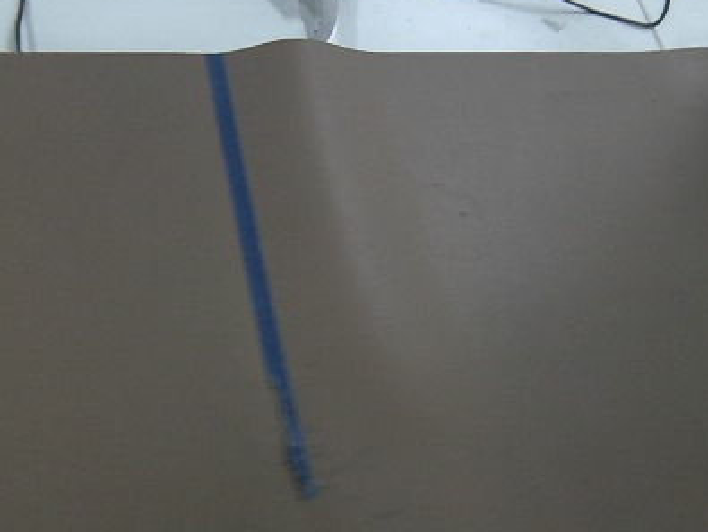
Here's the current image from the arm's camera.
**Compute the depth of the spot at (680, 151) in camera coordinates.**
20.5 in

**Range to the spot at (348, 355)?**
16.0 in

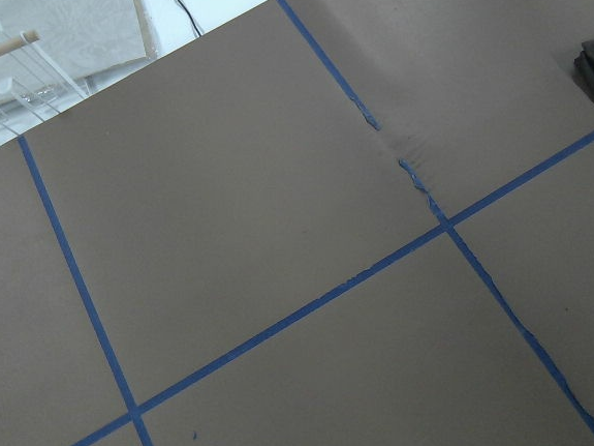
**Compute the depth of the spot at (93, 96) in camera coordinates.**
25.9 in

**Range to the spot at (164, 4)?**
32.3 in

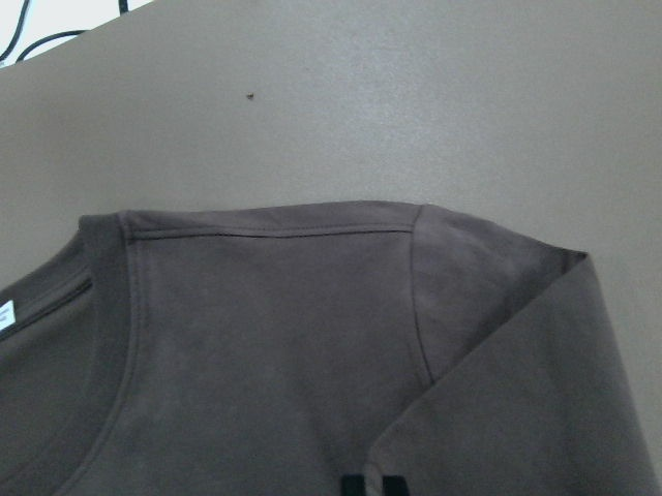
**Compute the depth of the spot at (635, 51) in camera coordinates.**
8.7 in

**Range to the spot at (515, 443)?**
7.0 in

